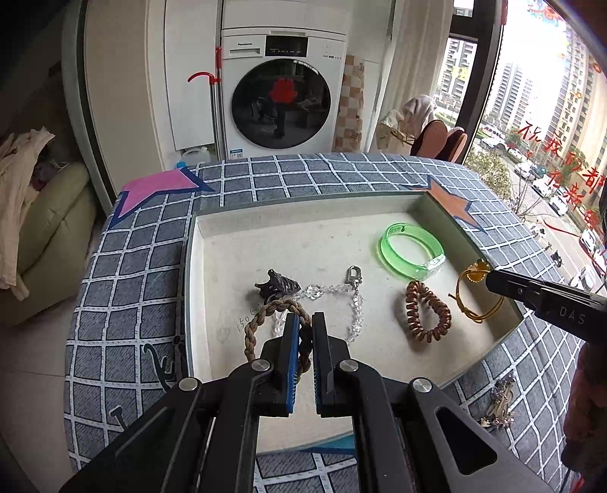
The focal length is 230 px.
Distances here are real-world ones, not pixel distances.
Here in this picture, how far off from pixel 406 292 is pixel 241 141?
1.144 meters

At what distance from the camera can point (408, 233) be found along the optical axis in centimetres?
26.1

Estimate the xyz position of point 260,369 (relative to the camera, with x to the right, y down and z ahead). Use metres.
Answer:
(-0.016, 0.038, 0.073)

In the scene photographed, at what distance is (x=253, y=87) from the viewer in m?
0.846

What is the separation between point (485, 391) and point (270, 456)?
0.624 ft

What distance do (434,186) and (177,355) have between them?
0.452 m

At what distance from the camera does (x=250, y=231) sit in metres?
0.243

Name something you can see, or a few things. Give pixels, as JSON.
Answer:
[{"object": "tray", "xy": [470, 235]}]

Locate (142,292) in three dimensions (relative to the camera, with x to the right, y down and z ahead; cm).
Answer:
(-15.9, 3.2, 18.5)

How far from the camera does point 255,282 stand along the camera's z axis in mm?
203

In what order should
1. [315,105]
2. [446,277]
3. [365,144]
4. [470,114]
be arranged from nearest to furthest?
[446,277]
[470,114]
[315,105]
[365,144]

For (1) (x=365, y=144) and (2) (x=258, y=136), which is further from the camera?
(1) (x=365, y=144)

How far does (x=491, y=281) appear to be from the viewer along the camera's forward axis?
154 mm

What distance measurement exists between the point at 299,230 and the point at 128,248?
207 millimetres

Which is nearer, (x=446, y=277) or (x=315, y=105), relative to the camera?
(x=446, y=277)

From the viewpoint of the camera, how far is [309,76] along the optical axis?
2.868 ft

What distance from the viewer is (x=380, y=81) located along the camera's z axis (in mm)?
1071

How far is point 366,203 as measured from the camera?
10.48 inches
